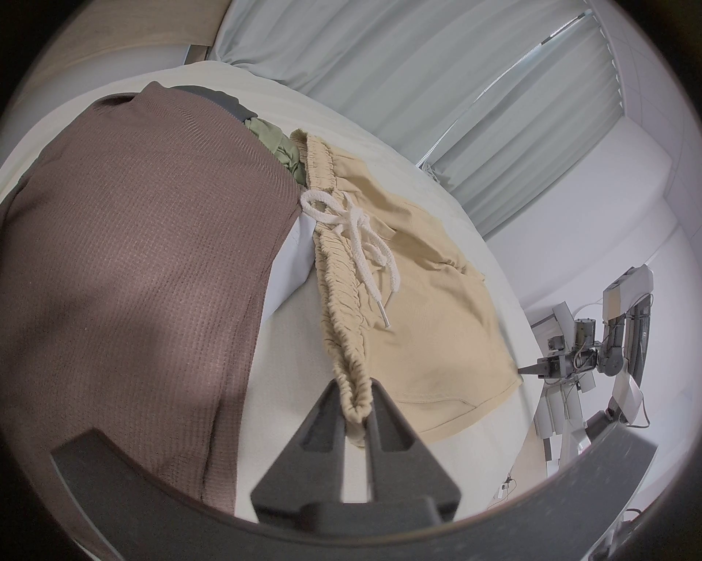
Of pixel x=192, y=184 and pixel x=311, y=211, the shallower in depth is pixel x=192, y=184.
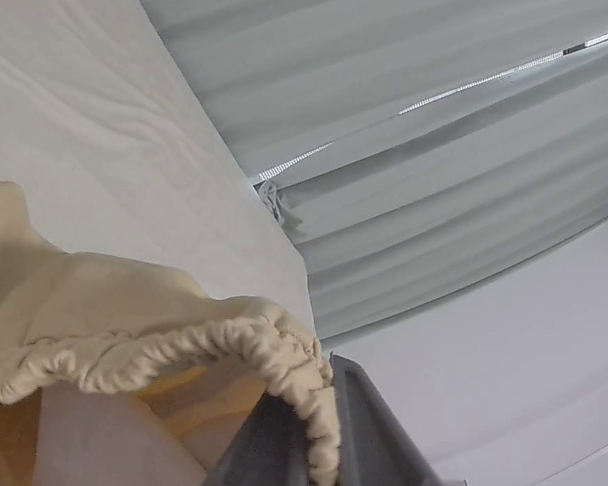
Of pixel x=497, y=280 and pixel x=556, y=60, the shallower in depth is pixel x=556, y=60.
